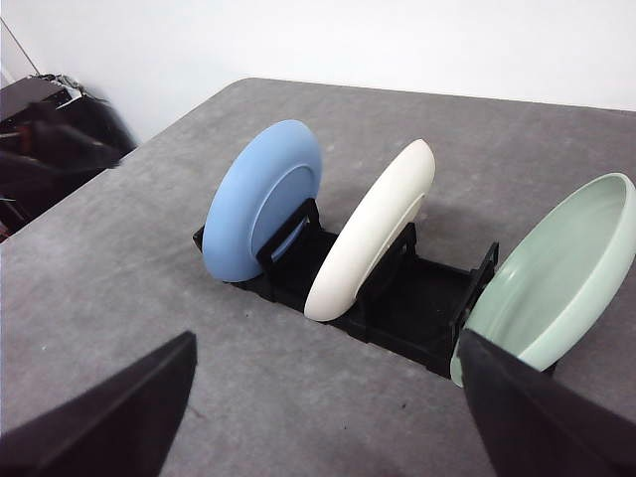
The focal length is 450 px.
Checking: how far is the spot at [616, 331] from my camera right now?
=> 40.6 cm or so.
camera to the spot at [517, 343] distance pls
=> It's 35.2 cm away.
Locate the white plate and estimate the distance from the camera (cm). If it isn't there, say "n/a".
=> [374, 228], 32.3 cm
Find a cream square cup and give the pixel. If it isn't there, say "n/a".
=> n/a
